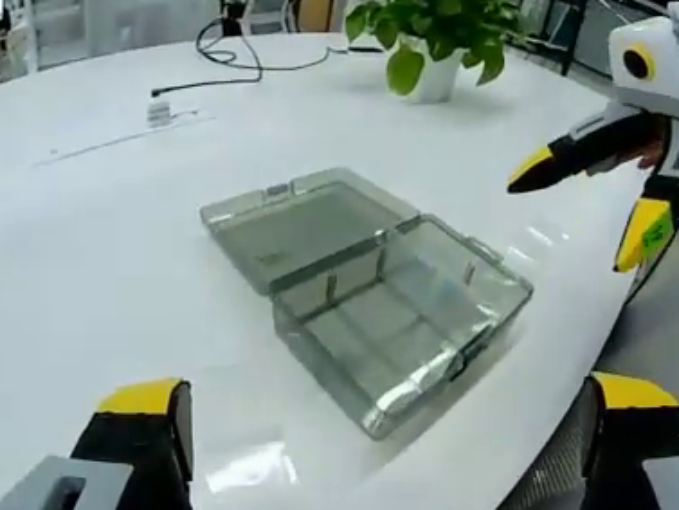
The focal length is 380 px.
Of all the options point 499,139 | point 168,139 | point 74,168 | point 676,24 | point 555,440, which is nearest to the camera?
point 676,24

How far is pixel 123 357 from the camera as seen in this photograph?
23.4 cm

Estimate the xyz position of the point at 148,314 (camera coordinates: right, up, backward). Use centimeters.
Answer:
(-14.8, -4.8, -26.6)

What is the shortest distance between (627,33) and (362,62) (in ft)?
2.777

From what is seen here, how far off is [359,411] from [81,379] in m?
0.193

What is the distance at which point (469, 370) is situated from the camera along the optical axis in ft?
0.859

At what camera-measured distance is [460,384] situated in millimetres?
253

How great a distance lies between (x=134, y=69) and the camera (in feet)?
2.350

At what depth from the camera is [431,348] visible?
0.896ft

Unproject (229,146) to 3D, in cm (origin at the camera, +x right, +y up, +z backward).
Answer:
(-14.8, 13.9, -47.4)

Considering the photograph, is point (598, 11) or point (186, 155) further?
point (598, 11)

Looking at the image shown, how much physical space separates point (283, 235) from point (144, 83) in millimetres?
575

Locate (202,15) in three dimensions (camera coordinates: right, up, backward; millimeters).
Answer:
(-467, 749, -988)

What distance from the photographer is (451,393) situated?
0.810 ft

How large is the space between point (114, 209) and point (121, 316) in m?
0.145

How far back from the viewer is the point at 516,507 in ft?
0.620

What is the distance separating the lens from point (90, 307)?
0.258m

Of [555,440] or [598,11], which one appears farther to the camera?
[598,11]

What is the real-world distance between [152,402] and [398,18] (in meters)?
0.719

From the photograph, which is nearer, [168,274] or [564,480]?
[564,480]

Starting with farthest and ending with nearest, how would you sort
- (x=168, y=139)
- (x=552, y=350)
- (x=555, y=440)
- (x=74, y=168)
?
(x=168, y=139) → (x=74, y=168) → (x=552, y=350) → (x=555, y=440)

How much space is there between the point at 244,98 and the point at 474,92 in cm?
57.1

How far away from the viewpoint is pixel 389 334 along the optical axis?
0.281 metres
